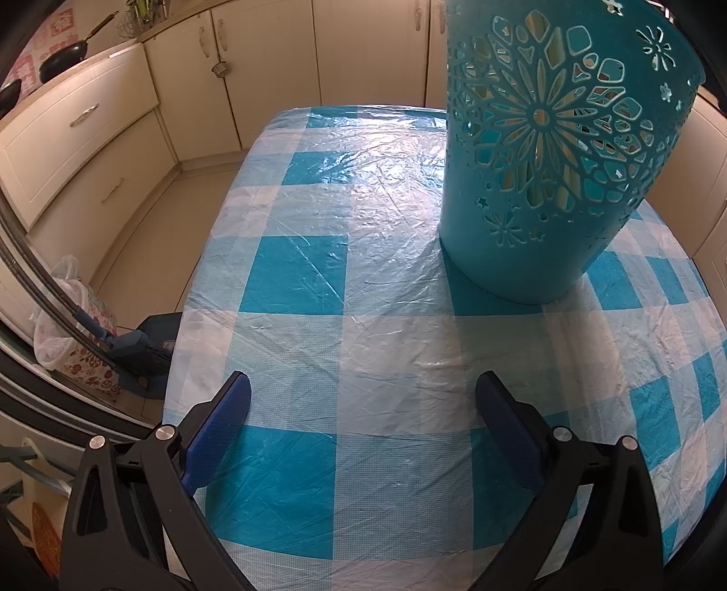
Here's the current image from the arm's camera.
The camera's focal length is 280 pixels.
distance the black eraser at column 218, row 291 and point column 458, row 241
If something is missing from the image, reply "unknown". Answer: unknown
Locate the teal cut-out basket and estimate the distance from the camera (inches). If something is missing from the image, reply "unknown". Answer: column 555, row 150, 2.6 inches
